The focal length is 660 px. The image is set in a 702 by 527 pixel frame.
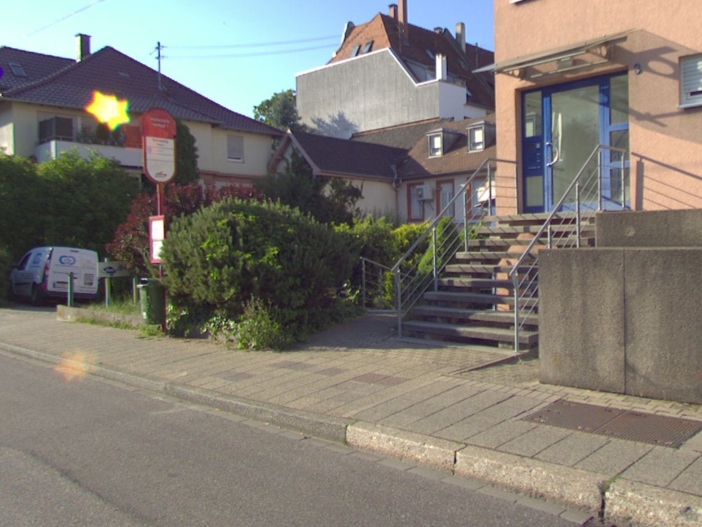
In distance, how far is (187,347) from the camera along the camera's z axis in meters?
9.95

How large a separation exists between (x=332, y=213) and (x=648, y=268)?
29.0 m

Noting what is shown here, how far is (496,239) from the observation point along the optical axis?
453 inches

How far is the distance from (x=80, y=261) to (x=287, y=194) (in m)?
13.1

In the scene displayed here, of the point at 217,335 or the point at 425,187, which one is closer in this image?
the point at 217,335

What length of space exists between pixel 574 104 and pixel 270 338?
7.65 metres

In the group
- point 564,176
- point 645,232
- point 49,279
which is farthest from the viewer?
point 49,279

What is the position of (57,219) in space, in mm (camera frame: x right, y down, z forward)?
(-10123, -1527, 24296)

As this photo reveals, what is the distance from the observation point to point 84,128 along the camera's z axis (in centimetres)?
2772

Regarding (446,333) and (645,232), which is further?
(446,333)

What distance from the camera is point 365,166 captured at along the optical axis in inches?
1441

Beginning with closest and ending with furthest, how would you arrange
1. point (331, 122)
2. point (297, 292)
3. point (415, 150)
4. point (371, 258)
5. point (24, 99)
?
point (297, 292), point (371, 258), point (24, 99), point (415, 150), point (331, 122)

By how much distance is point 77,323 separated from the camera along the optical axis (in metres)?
13.9

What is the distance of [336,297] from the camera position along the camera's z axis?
398 inches

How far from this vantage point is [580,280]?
5.84m

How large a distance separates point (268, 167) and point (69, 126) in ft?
36.2

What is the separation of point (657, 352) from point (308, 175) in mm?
29746

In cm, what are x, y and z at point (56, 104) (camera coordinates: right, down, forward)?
(-1213, -643, 2887)

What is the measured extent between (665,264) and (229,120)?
3239 centimetres

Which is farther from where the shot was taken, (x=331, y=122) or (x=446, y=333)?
(x=331, y=122)

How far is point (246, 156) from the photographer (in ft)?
117

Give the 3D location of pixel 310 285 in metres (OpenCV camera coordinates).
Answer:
(-0.56, 0.31, 9.83)

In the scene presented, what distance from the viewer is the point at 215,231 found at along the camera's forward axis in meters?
10.00
